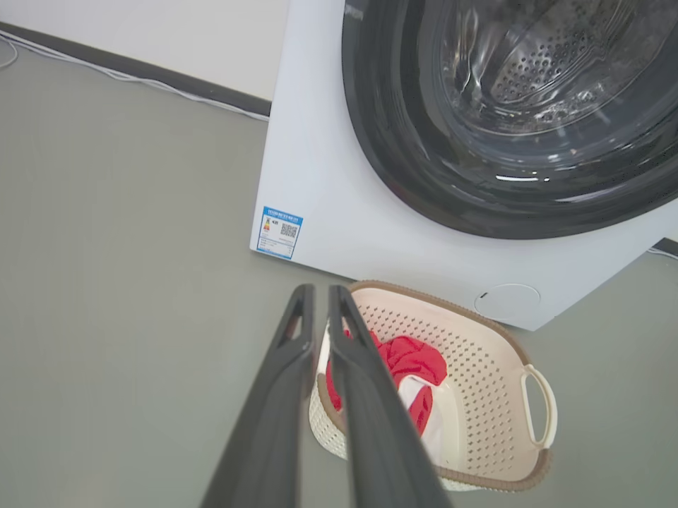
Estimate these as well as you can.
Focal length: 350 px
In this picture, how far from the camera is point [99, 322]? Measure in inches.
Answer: Approximately 19 in
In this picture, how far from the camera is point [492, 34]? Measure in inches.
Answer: Approximately 15 in
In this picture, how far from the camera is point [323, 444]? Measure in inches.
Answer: Approximately 17 in
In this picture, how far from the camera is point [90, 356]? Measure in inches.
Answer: Approximately 18 in
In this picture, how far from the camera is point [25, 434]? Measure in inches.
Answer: Approximately 15 in
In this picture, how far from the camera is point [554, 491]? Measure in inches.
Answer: Approximately 21 in
